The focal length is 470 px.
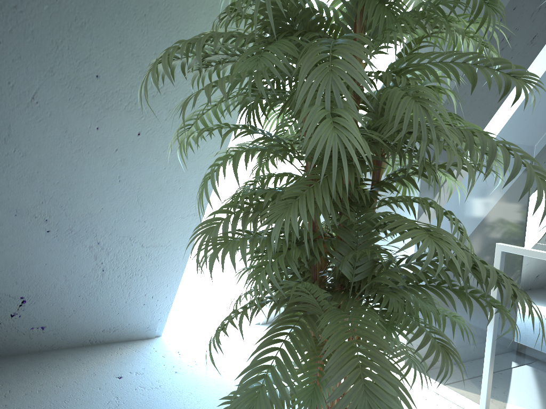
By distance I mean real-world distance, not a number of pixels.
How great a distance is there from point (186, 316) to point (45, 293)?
115cm

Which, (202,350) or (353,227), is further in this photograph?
(202,350)

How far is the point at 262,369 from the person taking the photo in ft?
3.63

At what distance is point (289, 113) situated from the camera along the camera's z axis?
4.72ft

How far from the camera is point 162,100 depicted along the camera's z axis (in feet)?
6.13

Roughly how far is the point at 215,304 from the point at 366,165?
2.65 meters

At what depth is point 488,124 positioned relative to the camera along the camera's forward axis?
7.33 feet

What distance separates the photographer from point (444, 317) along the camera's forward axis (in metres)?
1.17

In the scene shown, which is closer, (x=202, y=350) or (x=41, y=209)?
(x=41, y=209)

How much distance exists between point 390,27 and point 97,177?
1392 mm

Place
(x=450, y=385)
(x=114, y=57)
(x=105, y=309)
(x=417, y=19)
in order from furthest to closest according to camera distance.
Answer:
(x=105, y=309)
(x=450, y=385)
(x=114, y=57)
(x=417, y=19)

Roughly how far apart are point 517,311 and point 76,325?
226 cm

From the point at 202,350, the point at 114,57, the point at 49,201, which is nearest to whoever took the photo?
the point at 114,57

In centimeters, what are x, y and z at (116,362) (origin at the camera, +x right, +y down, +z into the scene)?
(-87, 87, 261)

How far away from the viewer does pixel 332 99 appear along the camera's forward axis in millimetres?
945

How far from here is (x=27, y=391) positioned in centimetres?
224

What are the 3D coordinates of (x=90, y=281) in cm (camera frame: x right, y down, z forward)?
(-94, 40, 244)

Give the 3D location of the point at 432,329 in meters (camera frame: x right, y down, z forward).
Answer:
(0.36, 0.28, 1.06)

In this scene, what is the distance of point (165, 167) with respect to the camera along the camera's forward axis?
6.90 ft

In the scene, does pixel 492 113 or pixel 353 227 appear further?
pixel 492 113

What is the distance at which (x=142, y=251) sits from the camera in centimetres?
242

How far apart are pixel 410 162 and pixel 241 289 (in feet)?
8.57

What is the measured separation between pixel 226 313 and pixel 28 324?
1.36 meters
